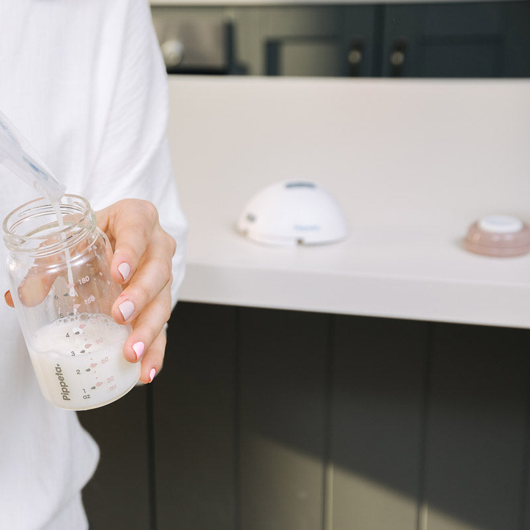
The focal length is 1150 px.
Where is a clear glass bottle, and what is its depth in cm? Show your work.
Position in the image: (68, 303)
Opposite edges: (41, 198), (93, 407)
Size in the image = √((93 - 41)² + (407 - 198)²) = 215 px
Physical size ≈ 11.1 cm
Depth = focal length · physical size / size in the image = 1150 · 11.1 / 215 = 59.4 cm
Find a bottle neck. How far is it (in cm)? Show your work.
Position in the image: (48, 226)
Opposite edges: (2, 237), (93, 214)
Size in the image = √((93 - 2)² + (237 - 214)²) = 94 px
Physical size ≈ 4.7 cm
Depth = focal length · physical size / size in the image = 1150 · 4.7 / 94 = 57.5 cm
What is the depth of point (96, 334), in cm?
58.4
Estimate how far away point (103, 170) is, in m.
0.700
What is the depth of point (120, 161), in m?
0.699
